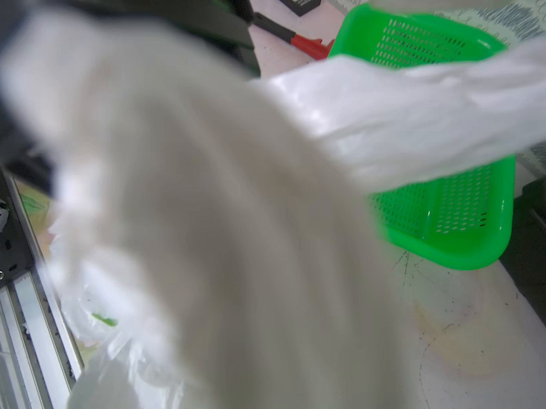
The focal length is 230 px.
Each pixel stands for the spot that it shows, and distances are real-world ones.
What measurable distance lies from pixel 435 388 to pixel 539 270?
189 mm

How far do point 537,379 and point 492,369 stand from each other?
57mm

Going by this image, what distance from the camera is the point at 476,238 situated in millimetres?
271

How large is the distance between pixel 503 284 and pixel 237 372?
44.0 centimetres

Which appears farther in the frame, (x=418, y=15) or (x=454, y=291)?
(x=418, y=15)

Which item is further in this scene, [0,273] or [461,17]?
[461,17]

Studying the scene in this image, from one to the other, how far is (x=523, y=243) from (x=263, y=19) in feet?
1.852

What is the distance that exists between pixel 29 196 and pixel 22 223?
0.041 m

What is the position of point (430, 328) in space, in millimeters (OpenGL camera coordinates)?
(212, -156, -312)

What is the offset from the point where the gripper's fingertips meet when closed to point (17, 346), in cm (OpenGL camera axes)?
(-32.9, -12.1, -20.0)

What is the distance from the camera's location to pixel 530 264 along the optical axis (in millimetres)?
298

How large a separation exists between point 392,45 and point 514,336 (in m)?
0.461

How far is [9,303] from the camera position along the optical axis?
312 mm

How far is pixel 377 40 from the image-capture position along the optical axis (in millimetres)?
414

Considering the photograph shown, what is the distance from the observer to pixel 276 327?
0.075 metres

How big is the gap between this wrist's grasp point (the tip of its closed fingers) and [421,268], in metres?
0.327

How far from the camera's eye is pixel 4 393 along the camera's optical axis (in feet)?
0.917

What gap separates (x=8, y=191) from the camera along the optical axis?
0.355 meters

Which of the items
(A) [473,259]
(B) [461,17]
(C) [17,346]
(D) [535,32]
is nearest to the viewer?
(A) [473,259]

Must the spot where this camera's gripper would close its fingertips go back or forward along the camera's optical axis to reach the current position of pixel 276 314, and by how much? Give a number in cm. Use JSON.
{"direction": "back", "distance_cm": 2.0}

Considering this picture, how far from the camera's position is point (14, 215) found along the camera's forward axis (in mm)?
343

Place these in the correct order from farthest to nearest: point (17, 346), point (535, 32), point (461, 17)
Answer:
point (461, 17), point (535, 32), point (17, 346)

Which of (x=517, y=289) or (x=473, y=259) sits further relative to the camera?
(x=517, y=289)

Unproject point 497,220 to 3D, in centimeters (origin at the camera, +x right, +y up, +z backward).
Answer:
(25.6, -1.7, -26.2)

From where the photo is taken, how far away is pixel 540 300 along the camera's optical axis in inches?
12.05

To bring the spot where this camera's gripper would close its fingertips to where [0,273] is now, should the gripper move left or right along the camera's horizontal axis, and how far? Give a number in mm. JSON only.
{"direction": "left", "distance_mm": 378}

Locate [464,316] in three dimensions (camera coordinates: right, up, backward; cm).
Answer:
(26.4, -14.3, -31.8)
